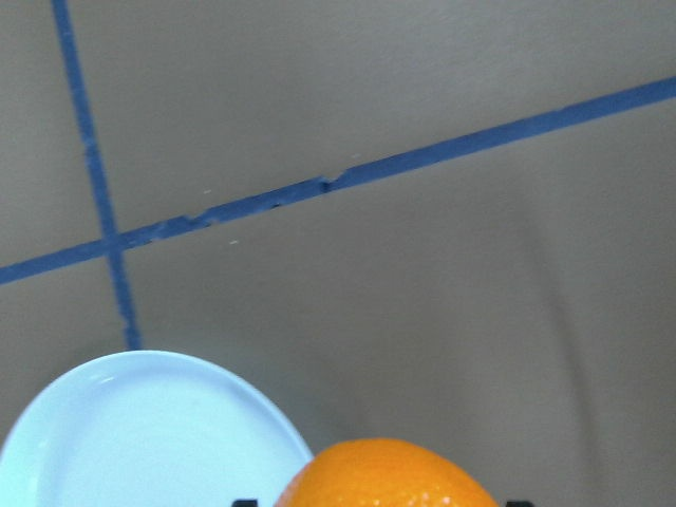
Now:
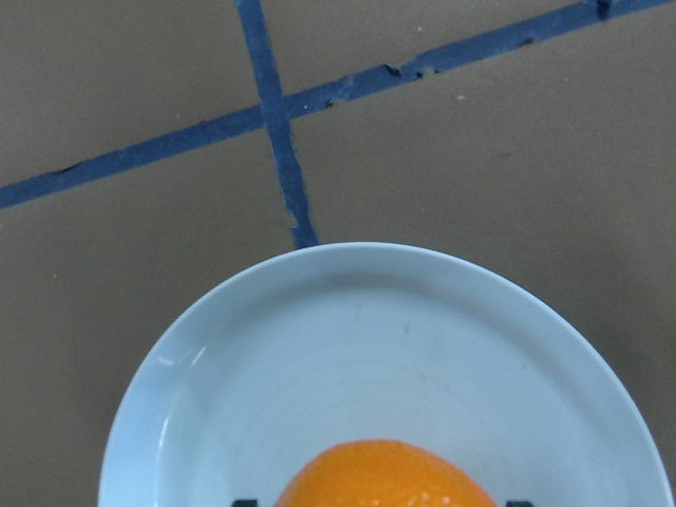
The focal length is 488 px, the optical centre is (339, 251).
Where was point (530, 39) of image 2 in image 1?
[278, 204]
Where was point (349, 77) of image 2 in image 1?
[162, 222]
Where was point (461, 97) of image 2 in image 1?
[234, 242]
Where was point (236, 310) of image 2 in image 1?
[79, 388]
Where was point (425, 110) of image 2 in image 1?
[211, 249]
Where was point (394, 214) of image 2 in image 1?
[189, 321]
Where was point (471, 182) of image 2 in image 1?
[239, 301]
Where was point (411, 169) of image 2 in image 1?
[201, 290]
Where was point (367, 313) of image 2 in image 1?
[167, 390]
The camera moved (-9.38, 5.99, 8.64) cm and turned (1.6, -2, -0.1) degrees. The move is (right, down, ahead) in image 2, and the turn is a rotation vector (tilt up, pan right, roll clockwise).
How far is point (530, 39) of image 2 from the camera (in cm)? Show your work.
Match in image 1: (278, 204)
Lens distortion: small
Without the rotation = (278, 204) rotated by (-1.6, 2, 0.1) degrees = (295, 218)
Shift in x = 295 − 530 = -235 px
Pixels from centre = 295 − 339 = -44 px
Depth = (focal length × move right − pixels from centre × move ahead) ÷ shift = (488 × (-9.38) − (-44) × 8.64) ÷ (-235) = (-4577.44 − (-380.16)) ÷ (-235) = -4197.28 ÷ (-235) = 17.9 cm
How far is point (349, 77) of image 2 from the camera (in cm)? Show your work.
Match in image 1: (162, 222)
Lens distortion: small
Without the rotation = (162, 222) rotated by (-1.6, 2, 0.1) degrees = (181, 236)
Shift in x = 181 − 349 = -168 px
Pixels from centre = 181 − 339 = -158 px
Depth = (focal length × move right − pixels from centre × move ahead) ÷ shift = (488 × (-9.38) − (-158) × 8.64) ÷ (-168) = (-4577.44 − (-1365.12)) ÷ (-168) = -3212.32 ÷ (-168) = 19.1 cm
